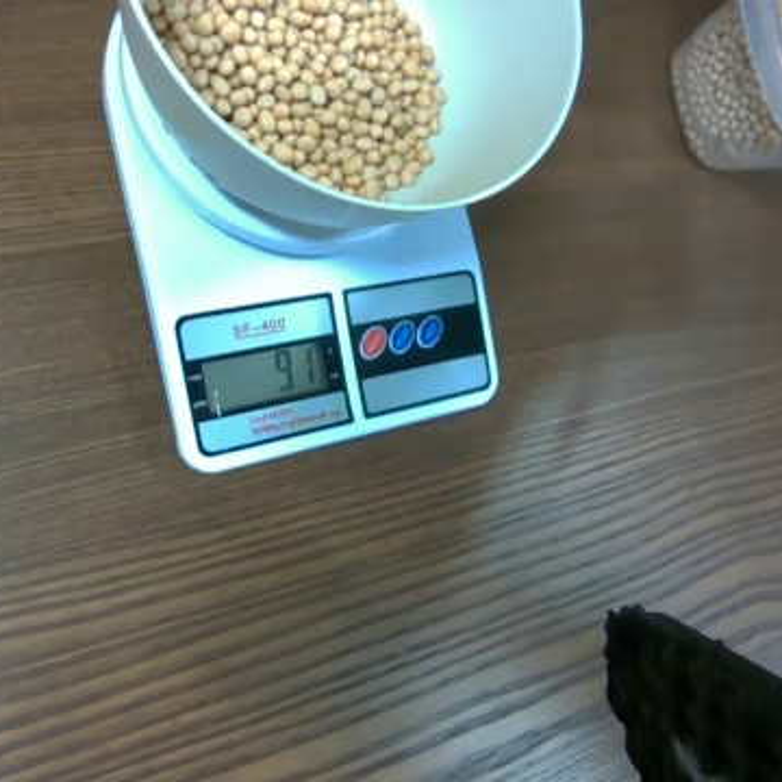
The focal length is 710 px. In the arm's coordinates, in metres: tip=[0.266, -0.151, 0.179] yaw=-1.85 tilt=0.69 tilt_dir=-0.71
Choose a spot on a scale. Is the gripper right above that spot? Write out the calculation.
Scale: pixel (324, 324)
Where the gripper would land: (132, 553)
Error right in the image ≈ 0.071 m
Error up in the image ≈ 0.093 m
Image right, in the arm's axes = (cos(yaw), sin(yaw)) = (cos(-1.85), sin(-1.85)) = (-0.276, -0.961)
Image up, in the arm's axes = (-sin(yaw), cos(yaw)) = (0.961, -0.276)
Move = error right · image right + error up · image up = 0.071 · (-0.276, -0.961) + 0.093 · (0.961, -0.276) = (0.070, -0.094) m
Target = tip + move = (0.266, -0.151) + (0.070, -0.094) = (0.336, -0.245) m
Distance to move = √(0.070² + (-0.094)²) = 0.117 m
Lined up (within 0.02 m)? 0.117 ≥ 0.02, so no
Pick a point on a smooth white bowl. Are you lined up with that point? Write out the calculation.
Smooth white bowl: pixel (507, 42)
Where the gripper would land: (132, 553)
Error right in the image ≈ 0.127 m
Error up in the image ≈ 0.200 m
Image right, in the arm's axes = (cos(yaw), sin(yaw)) = (cos(-1.85), sin(-1.85)) = (-0.276, -0.961)
Image up, in the arm's axes = (-sin(yaw), cos(yaw)) = (0.961, -0.276)
Move = error right · image right + error up · image up = 0.127 · (-0.276, -0.961) + 0.200 · (0.961, -0.276) = (0.157, -0.177) m
Target = tip + move = (0.266, -0.151) + (0.157, -0.177) = (0.423, -0.328) m
Distance to move = √(0.157² + (-0.177)²) = 0.237 m
Lined up (within 0.02 m)? 0.237 ≥ 0.02, so no
